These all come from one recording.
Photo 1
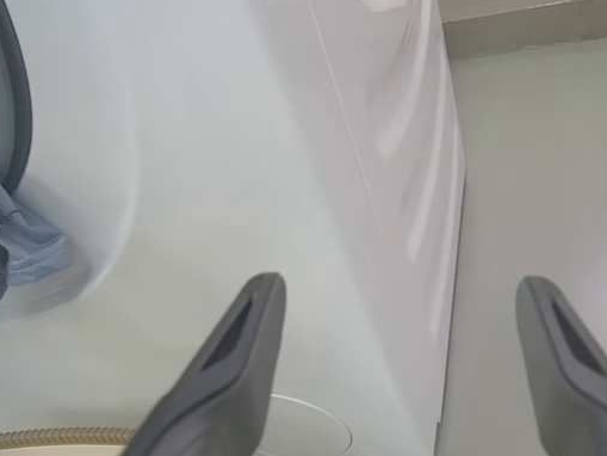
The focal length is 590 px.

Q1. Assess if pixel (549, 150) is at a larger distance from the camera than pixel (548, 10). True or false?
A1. false

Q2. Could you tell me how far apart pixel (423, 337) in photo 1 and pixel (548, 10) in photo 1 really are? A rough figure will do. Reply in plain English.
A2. My estimate is 0.59 m.

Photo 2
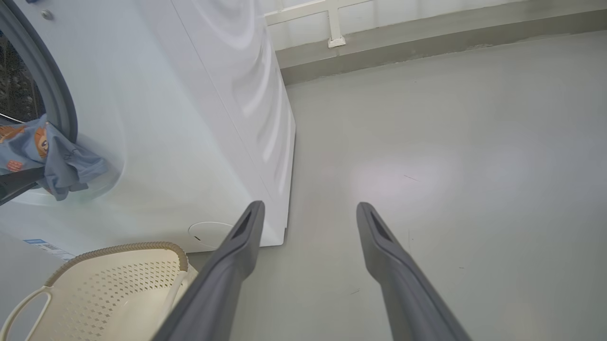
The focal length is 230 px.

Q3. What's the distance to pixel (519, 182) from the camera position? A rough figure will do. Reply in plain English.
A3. Approximately 0.41 m.

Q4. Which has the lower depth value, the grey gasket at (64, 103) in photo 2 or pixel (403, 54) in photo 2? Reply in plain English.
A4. Closer: the grey gasket at (64, 103) in photo 2

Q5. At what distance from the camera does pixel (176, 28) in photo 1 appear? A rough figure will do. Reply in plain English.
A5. 0.23 m from the camera.

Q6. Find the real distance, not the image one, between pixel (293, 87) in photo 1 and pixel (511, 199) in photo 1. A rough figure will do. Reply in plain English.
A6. 0.46 m or so.

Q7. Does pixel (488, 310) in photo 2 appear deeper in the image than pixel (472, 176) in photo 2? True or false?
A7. false

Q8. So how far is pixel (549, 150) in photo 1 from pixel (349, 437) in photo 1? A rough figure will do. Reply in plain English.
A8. Around 0.43 m.

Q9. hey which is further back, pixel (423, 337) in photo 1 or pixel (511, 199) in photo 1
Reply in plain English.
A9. Pixel (511, 199) in photo 1, by depth.

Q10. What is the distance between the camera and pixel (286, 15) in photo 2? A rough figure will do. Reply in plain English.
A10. Roughly 0.75 m.

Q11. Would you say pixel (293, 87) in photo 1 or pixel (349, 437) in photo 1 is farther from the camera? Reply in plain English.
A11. Pixel (349, 437) in photo 1 sits farther back.

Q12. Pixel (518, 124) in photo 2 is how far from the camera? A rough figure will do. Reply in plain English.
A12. 0.50 m.

